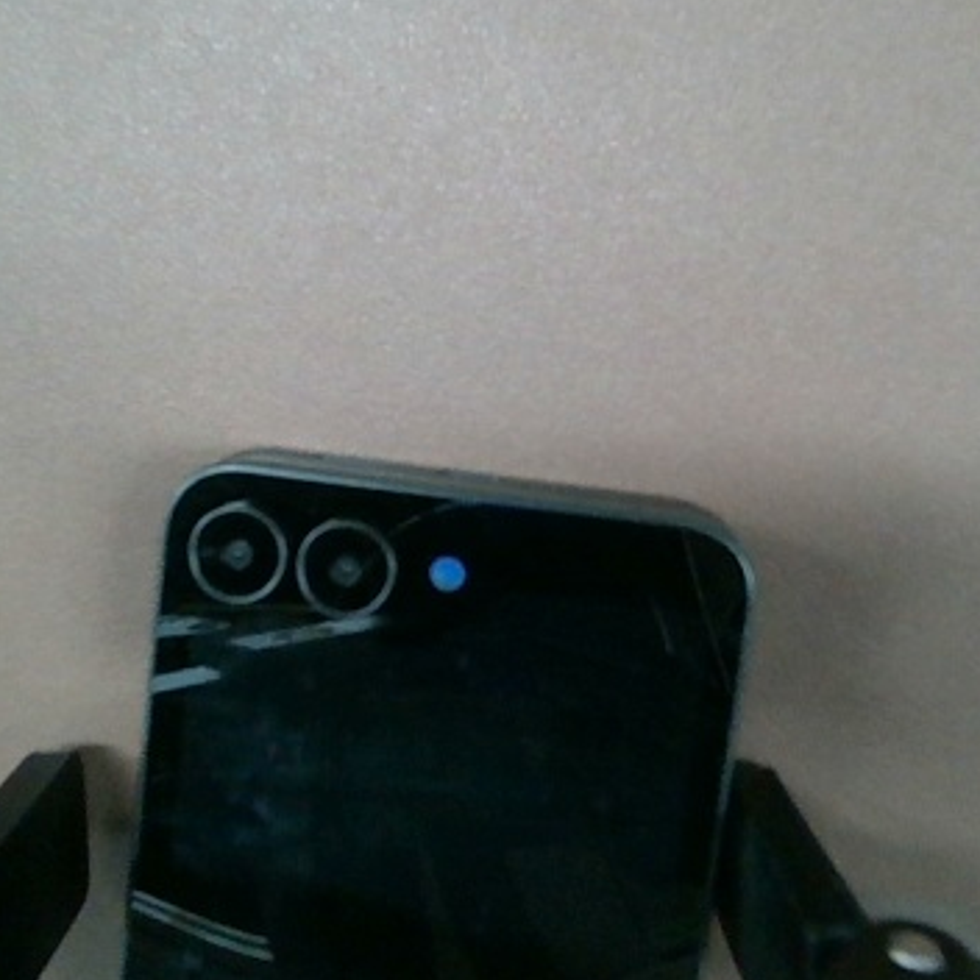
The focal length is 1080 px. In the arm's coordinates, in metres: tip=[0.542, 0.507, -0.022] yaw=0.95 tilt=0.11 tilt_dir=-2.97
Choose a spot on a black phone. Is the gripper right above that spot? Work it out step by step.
Black phone: at (441, 694)
Where the gripper would land: (412, 786)
Offset right in the image ≈ 0.009 m
Offset up in the image ≈ 0.026 m
Image right, in the arm's axes = (cos(yaw), sin(yaw)) = (cos(0.95), sin(0.95)) = (0.582, 0.813)
Image up, in the arm's axes = (-sin(yaw), cos(yaw)) = (-0.813, 0.582)
Move = offset right × image right + offset up × image up = 0.009 × (0.582, 0.813) + 0.026 × (-0.813, 0.582) = (-0.016, 0.022) m
New position = tip + move = (0.542, 0.507) + (-0.016, 0.022) = (0.526, 0.529) m
Length of the move = √((-0.016)² + 0.022²) = 0.027 m
Lined up (within 0.02 m)? 0.027 ≥ 0.02, so no
